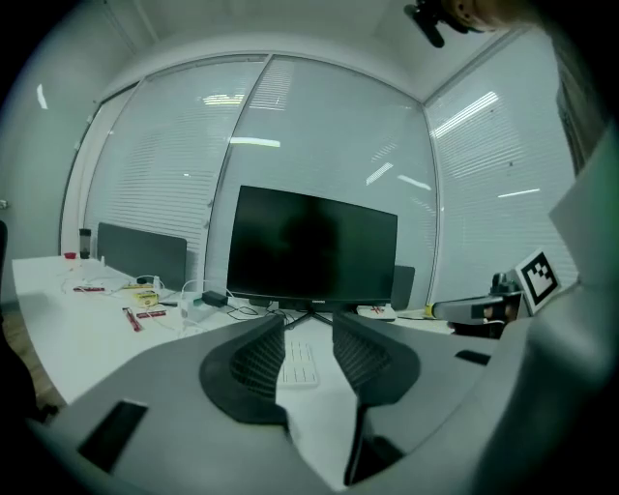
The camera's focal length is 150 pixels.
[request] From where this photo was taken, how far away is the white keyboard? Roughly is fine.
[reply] 280 millimeters
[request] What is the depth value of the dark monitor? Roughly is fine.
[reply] 478 millimeters
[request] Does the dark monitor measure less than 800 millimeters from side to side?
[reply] yes
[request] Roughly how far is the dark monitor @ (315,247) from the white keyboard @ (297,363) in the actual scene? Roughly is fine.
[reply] 331 millimeters
